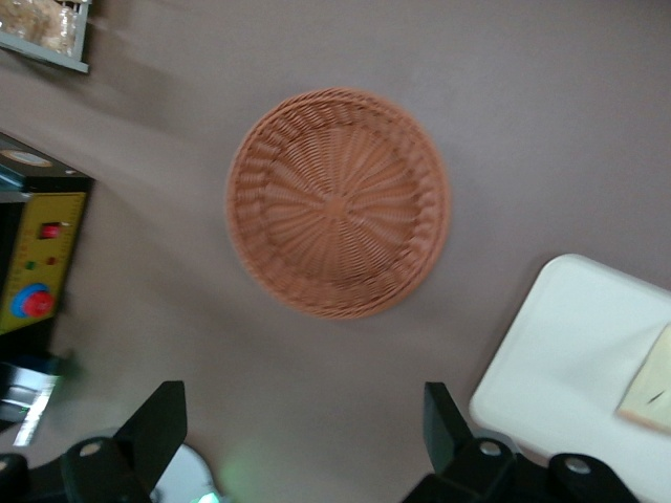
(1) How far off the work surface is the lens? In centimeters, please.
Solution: The camera is at 56.5 centimetres.
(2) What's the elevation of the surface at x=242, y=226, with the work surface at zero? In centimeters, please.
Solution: It's 4.4 centimetres up.
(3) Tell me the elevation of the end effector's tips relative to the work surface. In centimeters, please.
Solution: I'd estimate 41.8 centimetres.
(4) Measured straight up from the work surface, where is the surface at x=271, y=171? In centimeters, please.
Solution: Its height is 1.6 centimetres.
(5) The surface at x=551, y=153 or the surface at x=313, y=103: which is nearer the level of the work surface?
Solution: It's the surface at x=551, y=153.
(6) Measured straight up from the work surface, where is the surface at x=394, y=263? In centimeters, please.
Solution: It's 2.0 centimetres up.
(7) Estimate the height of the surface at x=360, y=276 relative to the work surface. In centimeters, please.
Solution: Its height is 1.6 centimetres.
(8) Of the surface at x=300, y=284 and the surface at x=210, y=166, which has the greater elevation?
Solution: The surface at x=300, y=284 is higher.
